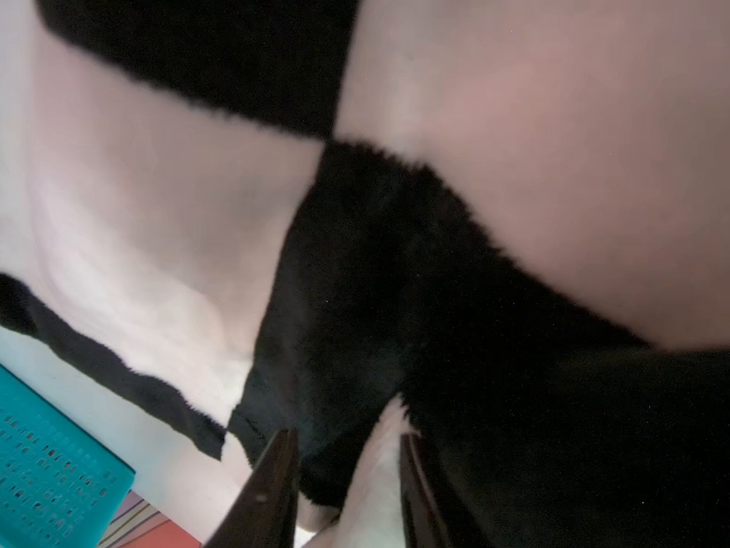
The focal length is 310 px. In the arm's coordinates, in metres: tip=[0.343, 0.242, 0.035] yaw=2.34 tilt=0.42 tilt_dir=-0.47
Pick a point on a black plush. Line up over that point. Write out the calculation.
Black plush: pixel (252, 58)
Spot straight below the gripper: (369, 431)
Offset right in the picture: about -0.032 m
Offset up in the picture: about 0.094 m
Picture right, in the arm's axes = (cos(yaw), sin(yaw)) = (cos(2.34), sin(2.34)) = (-0.696, 0.718)
Picture up, in the arm's axes = (-sin(yaw), cos(yaw)) = (-0.718, -0.696)
Move = offset right * picture right + offset up * picture up = -0.032 * (-0.696, 0.718) + 0.094 * (-0.718, -0.696) = (-0.045, -0.088) m
Goal = tip + move = (0.343, 0.242) + (-0.045, -0.088) = (0.298, 0.154) m
Length of the move = sqrt((-0.045)^2 + (-0.088)^2) = 0.099 m
Lined up already (within 0.02 m)? 0.099 >= 0.02, so no
